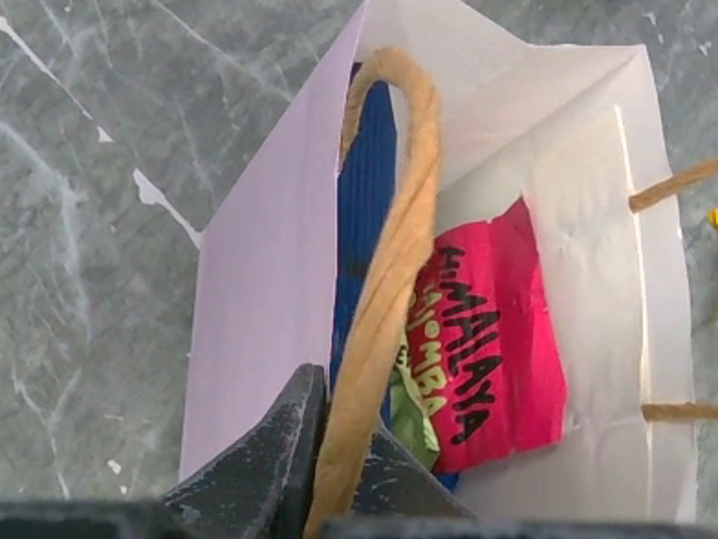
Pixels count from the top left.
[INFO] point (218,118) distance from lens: 15.2 inches
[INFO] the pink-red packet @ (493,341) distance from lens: 8.7 inches
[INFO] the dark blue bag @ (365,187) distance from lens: 7.1 inches
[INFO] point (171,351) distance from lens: 13.5 inches
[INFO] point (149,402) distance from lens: 13.2 inches
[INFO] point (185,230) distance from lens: 14.3 inches
